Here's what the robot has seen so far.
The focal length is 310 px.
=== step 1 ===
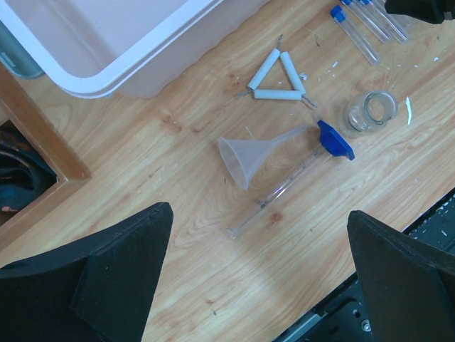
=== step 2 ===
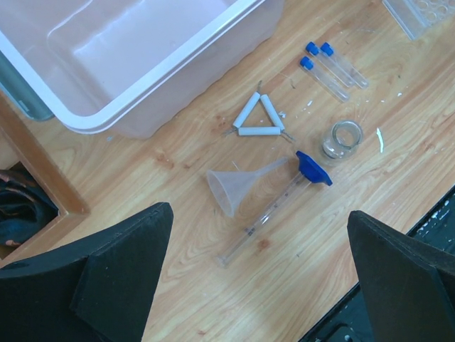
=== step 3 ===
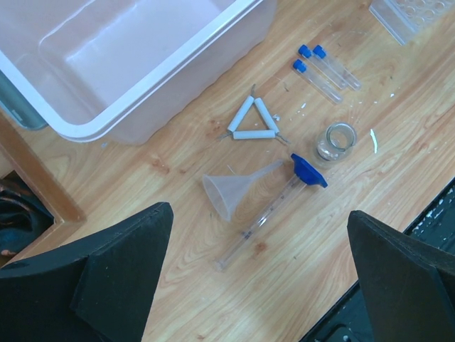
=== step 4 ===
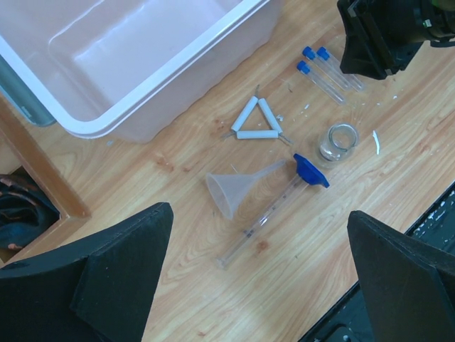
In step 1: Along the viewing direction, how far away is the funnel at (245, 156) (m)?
0.334 m.
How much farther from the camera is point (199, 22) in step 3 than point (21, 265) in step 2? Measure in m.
0.360 m.
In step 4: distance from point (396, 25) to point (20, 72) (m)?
0.349 m.
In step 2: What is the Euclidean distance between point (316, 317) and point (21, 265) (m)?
0.367 m.
